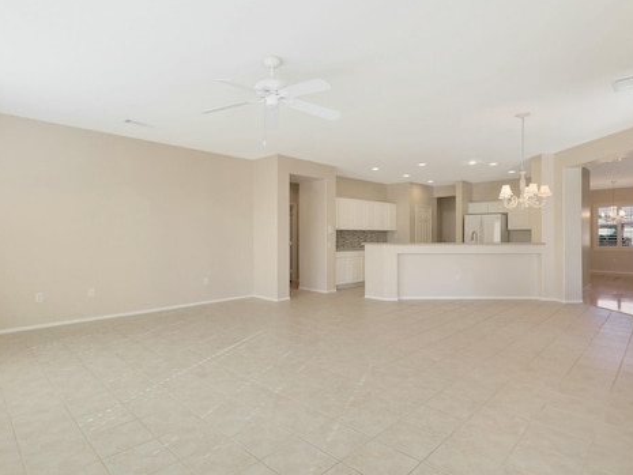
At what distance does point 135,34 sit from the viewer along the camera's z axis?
2.75 metres

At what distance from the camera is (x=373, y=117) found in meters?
4.85

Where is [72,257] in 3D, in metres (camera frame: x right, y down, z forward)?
(-3.34, 0.28, 4.99)

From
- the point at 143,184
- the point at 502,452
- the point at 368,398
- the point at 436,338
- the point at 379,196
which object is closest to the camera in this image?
the point at 502,452

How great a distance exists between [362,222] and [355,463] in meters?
7.77

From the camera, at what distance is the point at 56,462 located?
1980 mm

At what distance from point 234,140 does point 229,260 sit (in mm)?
2239

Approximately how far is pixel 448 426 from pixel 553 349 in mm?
2355

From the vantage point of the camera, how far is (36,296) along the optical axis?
4.69 metres

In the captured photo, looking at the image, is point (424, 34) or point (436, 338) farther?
point (436, 338)

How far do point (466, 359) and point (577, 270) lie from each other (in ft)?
14.8

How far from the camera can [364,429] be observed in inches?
93.8

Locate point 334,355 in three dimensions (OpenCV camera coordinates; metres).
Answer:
(0.17, 1.18, 3.79)

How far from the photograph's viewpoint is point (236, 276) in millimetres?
7030

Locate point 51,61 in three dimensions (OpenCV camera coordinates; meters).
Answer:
(-2.30, -1.52, 3.13)

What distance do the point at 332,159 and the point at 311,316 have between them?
330 centimetres

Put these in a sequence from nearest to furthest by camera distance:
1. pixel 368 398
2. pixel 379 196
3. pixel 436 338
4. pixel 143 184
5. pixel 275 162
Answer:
pixel 368 398
pixel 436 338
pixel 143 184
pixel 275 162
pixel 379 196

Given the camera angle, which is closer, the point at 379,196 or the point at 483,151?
the point at 483,151

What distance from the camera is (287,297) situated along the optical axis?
708cm

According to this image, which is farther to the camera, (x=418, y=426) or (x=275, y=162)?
(x=275, y=162)

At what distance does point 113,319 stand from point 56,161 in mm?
2294

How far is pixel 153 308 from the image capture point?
5.83m

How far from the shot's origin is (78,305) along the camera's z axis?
5.05m
